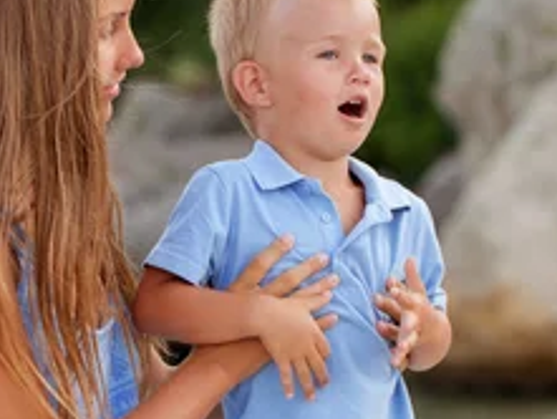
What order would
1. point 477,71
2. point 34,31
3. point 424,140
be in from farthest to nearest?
point 424,140
point 477,71
point 34,31

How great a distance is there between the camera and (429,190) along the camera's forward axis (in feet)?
87.6

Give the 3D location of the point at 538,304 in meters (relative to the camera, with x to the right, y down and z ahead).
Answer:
(2.35, 0.85, 21.34)

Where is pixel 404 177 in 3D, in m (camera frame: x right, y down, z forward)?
(1.73, -0.43, 32.15)

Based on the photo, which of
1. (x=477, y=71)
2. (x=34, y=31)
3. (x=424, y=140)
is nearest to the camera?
(x=34, y=31)

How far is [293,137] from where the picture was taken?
3912 millimetres

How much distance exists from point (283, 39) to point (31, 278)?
2.47ft

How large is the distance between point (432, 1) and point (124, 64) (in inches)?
1238

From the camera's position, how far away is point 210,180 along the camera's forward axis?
3798 millimetres

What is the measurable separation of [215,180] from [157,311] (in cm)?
28

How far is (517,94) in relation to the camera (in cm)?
2401

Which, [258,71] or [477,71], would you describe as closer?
[258,71]

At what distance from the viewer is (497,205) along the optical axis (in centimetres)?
2156

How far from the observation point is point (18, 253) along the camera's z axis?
11.1 feet

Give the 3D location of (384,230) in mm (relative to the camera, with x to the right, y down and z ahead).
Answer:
(177, 36, 3920)

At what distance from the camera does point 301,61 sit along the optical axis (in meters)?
3.89

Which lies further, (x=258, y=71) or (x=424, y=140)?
(x=424, y=140)

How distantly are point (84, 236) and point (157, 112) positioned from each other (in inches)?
1164

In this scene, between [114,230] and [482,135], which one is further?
[482,135]

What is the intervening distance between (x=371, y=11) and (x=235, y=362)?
0.71 metres

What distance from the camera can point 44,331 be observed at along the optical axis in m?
3.39

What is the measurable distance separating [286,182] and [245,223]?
0.11 m

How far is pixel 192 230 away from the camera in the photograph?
373cm
